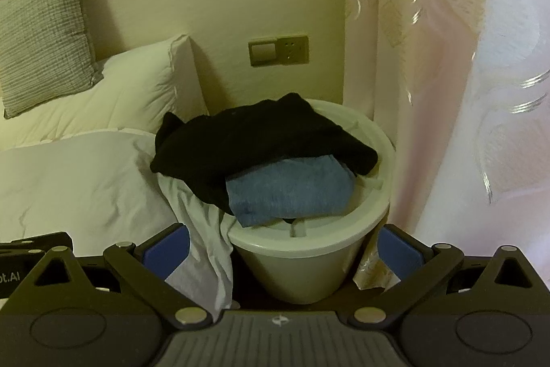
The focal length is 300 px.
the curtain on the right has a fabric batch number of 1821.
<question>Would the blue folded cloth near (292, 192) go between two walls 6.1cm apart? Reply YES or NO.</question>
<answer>NO</answer>
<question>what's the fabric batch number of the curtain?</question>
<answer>the curtain's fabric batch number is 1821.</answer>
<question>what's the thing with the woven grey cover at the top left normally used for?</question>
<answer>resting or propping yourself up</answer>
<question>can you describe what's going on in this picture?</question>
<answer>it's a bedside corner with a bed and pillows on the left and a pale shiny curtain on the right. between them is a round, whitish stand with a black garment and a folded blue denim-looking piece on top. the dark gripper with blue pads is in the foreground.</answer>
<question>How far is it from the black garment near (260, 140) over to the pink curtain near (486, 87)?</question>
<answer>43.8cm</answer>
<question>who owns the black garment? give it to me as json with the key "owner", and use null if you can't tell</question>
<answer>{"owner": null}</answer>
